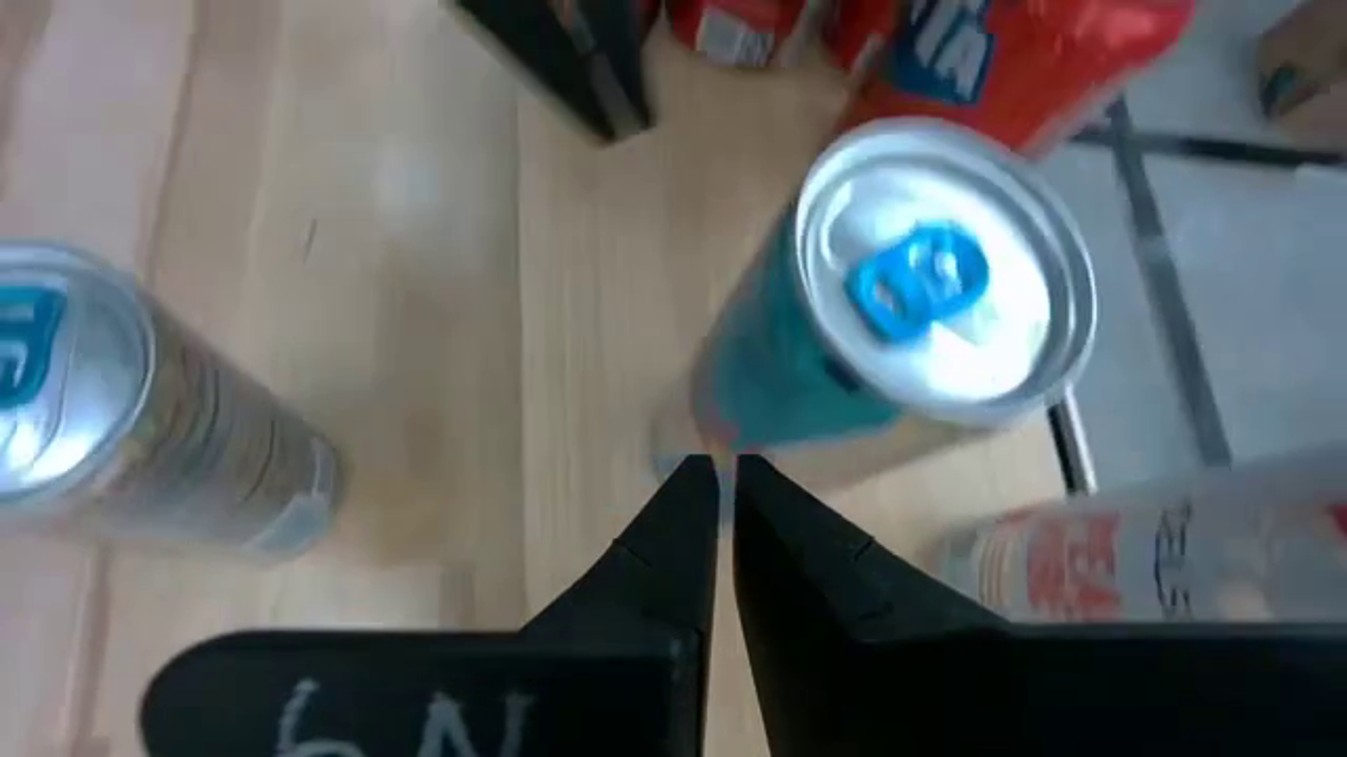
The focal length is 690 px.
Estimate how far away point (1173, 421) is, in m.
1.35
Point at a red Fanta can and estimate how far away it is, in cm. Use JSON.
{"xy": [1002, 66], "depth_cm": 18.1}
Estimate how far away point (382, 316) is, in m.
0.27
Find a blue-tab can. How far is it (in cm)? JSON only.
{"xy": [910, 312], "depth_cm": 10.4}
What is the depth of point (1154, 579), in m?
0.14
